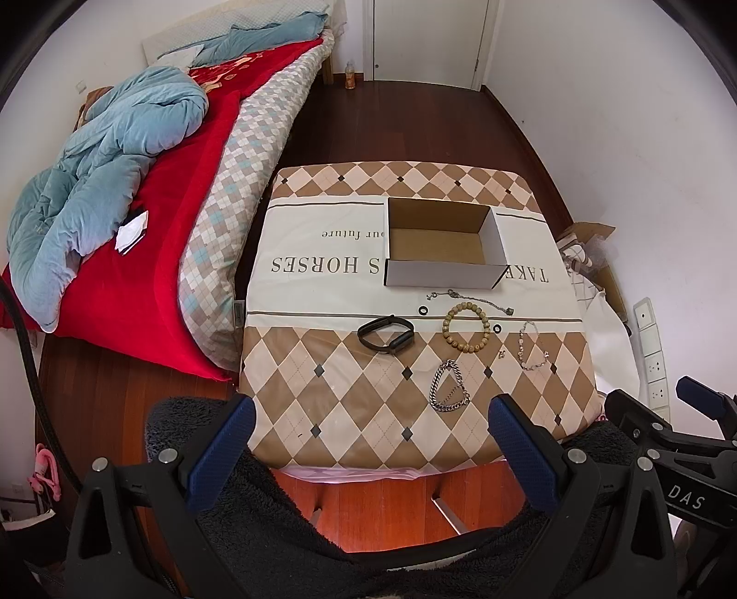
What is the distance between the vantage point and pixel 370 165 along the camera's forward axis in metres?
0.54

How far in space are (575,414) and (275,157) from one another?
2.822 ft

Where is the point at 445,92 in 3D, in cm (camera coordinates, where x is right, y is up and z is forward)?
(56.2, 165.5, 160.0)

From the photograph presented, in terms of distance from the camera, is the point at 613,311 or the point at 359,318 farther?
the point at 613,311

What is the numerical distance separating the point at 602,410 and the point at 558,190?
115.7cm

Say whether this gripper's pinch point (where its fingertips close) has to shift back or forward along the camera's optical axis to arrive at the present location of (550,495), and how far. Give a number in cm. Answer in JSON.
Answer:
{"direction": "back", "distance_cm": 7.4}

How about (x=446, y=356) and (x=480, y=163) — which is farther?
(x=480, y=163)

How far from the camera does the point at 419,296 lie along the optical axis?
42.4 centimetres

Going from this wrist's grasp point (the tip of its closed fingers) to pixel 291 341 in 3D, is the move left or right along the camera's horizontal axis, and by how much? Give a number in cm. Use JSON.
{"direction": "left", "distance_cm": 11.3}

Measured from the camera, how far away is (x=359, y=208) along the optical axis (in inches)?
19.49

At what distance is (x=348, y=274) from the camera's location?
1.436 ft

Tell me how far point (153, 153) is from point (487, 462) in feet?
3.36

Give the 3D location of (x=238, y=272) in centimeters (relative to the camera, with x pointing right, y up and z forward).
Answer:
(-27.2, 8.3, 53.4)

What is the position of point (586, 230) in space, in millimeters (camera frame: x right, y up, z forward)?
(706, 268, 696)

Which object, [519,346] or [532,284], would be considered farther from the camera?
[532,284]

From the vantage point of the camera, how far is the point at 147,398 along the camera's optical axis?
30.41 inches

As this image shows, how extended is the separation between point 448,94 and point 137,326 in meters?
2.29

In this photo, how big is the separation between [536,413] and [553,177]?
1293 mm

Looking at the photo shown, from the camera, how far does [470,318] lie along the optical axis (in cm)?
40.9

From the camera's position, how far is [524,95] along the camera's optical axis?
1.12 m

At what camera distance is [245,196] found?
52.6 centimetres

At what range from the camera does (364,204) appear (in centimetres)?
49.8

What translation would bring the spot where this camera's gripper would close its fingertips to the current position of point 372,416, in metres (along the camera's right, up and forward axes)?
(0.003, -0.102, 0.224)

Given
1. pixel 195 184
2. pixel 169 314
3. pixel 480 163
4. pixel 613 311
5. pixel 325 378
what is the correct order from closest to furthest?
pixel 325 378 < pixel 169 314 < pixel 195 184 < pixel 613 311 < pixel 480 163

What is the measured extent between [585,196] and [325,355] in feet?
3.99

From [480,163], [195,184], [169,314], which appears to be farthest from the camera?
[480,163]

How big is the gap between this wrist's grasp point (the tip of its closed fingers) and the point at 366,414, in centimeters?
24.7
